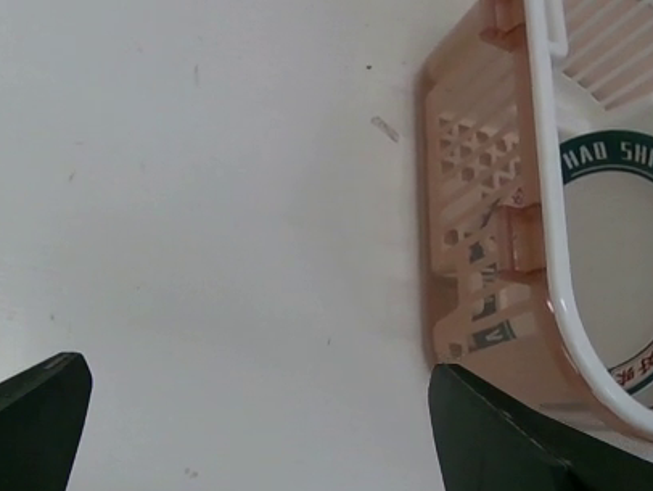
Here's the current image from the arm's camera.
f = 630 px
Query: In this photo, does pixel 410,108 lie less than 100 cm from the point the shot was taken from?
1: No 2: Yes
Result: 2: Yes
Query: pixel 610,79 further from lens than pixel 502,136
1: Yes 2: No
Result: 1: Yes
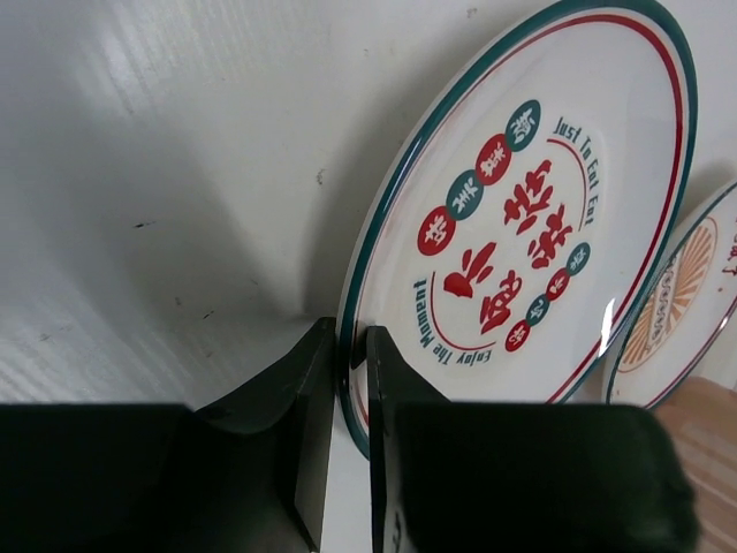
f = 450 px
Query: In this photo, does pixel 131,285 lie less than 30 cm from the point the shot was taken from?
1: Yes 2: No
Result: 1: Yes
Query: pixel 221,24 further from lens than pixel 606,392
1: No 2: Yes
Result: 1: No
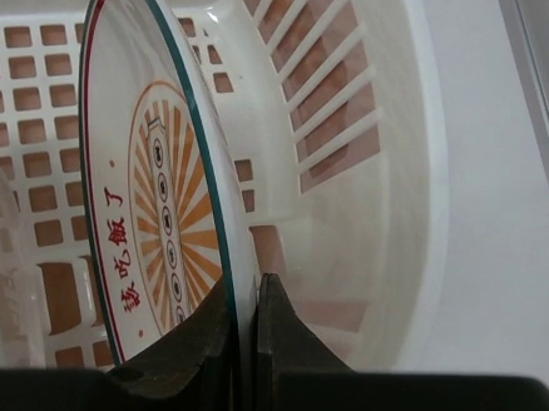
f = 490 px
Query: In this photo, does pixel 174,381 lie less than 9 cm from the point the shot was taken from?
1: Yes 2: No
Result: 1: Yes
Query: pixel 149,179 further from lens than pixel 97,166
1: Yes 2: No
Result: 2: No
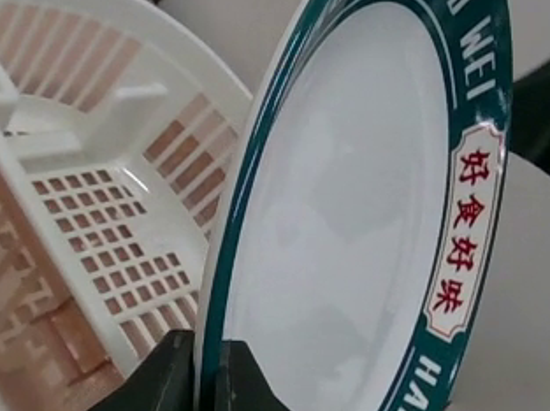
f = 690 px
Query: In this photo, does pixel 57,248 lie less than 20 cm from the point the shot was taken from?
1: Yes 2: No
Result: 2: No
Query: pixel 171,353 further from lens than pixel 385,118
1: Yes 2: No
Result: 2: No
